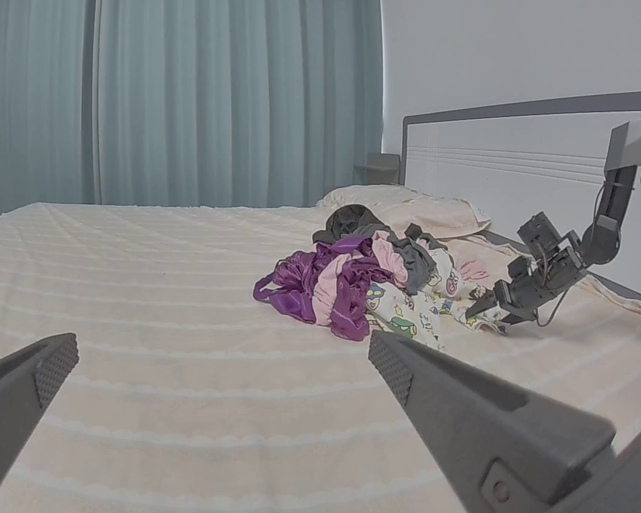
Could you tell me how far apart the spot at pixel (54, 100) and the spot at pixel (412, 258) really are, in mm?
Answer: 1958 mm
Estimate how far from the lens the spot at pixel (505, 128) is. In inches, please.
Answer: 38.7 in
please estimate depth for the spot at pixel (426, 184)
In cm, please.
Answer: 146.7 cm
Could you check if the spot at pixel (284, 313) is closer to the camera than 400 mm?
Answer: no
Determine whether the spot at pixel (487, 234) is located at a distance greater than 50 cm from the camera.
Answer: yes
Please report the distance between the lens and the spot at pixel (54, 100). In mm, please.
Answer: 1208 mm
